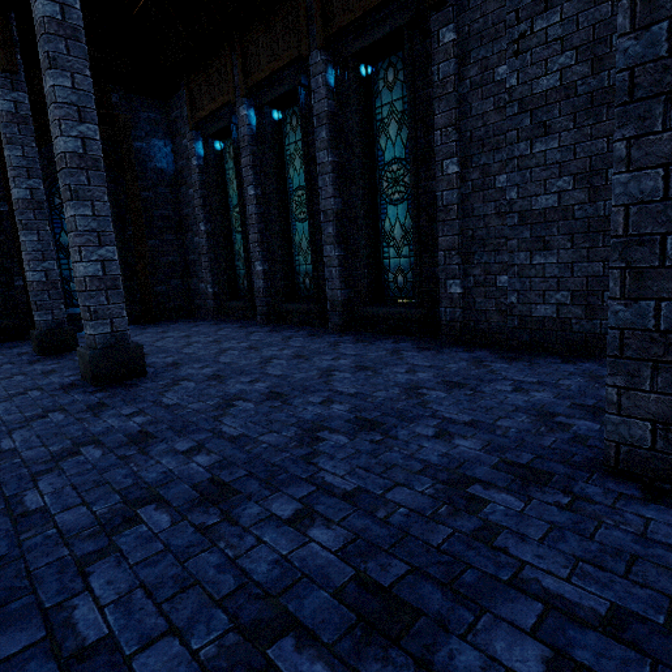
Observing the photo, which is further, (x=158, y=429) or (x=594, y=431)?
(x=158, y=429)

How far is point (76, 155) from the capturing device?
5.75 meters

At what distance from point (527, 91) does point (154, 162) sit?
1193 cm

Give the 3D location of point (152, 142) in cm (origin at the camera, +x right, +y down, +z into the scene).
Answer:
(-584, -619, 1364)

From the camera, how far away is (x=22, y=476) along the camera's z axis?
11.2ft

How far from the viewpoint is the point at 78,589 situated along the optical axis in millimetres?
2118

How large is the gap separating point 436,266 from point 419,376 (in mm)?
2881

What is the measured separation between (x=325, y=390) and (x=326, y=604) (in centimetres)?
321

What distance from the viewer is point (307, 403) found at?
461cm

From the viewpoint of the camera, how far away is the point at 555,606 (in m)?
1.73

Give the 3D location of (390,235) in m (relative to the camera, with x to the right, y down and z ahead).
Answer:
(1.14, -2.05, 8.43)

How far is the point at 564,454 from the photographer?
9.80 feet

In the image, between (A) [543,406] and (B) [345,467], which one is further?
(A) [543,406]

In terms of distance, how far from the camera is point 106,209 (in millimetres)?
6043

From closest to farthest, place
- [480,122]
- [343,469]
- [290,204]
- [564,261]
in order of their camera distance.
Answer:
1. [343,469]
2. [564,261]
3. [480,122]
4. [290,204]

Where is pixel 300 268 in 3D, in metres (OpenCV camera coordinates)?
(-0.87, -1.75, 10.77)

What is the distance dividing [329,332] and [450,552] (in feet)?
24.5

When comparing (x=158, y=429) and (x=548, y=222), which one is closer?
(x=158, y=429)

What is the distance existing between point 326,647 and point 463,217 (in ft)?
20.7

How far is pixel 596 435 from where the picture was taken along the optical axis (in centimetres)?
325

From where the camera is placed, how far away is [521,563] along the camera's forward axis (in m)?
1.99

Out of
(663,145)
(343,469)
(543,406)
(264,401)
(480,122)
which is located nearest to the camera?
(663,145)

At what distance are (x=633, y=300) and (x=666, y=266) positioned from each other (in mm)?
249
